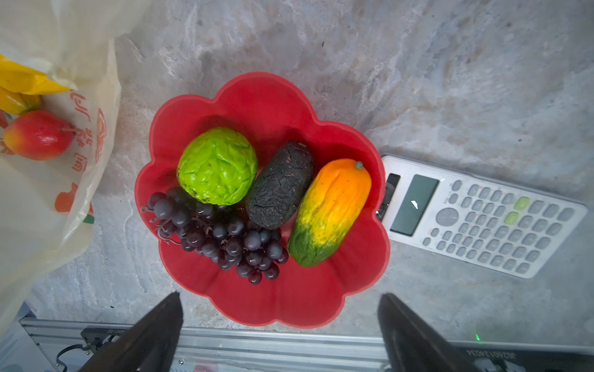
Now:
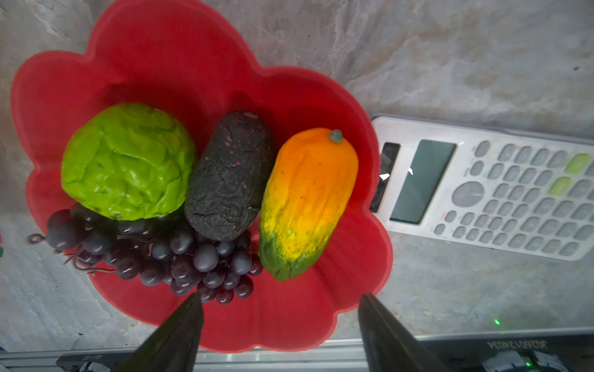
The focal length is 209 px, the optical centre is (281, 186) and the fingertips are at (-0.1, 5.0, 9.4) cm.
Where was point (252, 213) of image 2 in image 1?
[293, 210]
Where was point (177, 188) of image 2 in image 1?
[245, 186]
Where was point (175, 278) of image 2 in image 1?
[227, 253]
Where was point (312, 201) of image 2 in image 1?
[341, 203]
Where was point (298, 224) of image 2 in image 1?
[328, 218]
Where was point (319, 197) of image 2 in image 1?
[345, 202]
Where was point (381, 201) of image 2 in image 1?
[384, 215]
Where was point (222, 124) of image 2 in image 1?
[285, 148]
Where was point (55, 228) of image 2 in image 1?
[162, 203]
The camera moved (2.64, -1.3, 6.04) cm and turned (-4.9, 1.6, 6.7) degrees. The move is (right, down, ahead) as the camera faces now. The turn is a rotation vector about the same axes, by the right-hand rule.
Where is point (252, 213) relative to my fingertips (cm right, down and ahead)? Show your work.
In image 1: (293, 210)
Lens distortion: small
With the camera's turn undone = (293, 210) rotated by (4.9, -1.6, -6.7) degrees = (289, 191)
Shift in x = 289 − 252 = 37 px
Pixels from centre = 289 − 281 = 8 px
Depth = (focal length × move right − pixels from centre × move ahead) / shift = (209 × 2.64 − 8 × 6.04) / 37 = (551.76 − 48.32) / 37 = 503.44 / 37 = 13.6 cm
Right of the camera ≈ -1.9 cm
Down from the camera ≈ 1.6 cm
From the fingertips = (right, down, depth) − fingertips = (-1.9, 1.6, 13.6) − (-0.1, 5.0, 9.4) = (-1.8, -3.4, 4.2) cm
Between the fingers? no
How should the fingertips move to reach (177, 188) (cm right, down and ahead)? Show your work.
In image 1: (245, 186)
Lens distortion: small
With the camera's turn undone = (245, 186) rotated by (4.9, -1.6, -6.7) degrees = (238, 173)
Shift in x = 238 − 177 = 61 px
Pixels from centre = 238 − 281 = -43 px
Depth = (focal length × move right − pixels from centre × move ahead) / shift = (209 × 2.64 − (-43) × 6.04) / 61 = (551.76 − (-259.72)) / 61 = 811.48 / 61 = 13.3 cm
Right of the camera = (x − centre x) × depth / focal length = (177 − 281) × 13.3 / 209 = -6.6 cm
Down from the camera = (y − centre y) × depth / focal length = (188 − 186) × 13.3 / 209 = 0.1 cm
From the fingertips = (right, down, depth) − fingertips = (-6.6, 0.1, 13.3) − (-0.1, 5.0, 9.4) = (-6.5, -4.9, 3.9) cm
Between the fingers? no
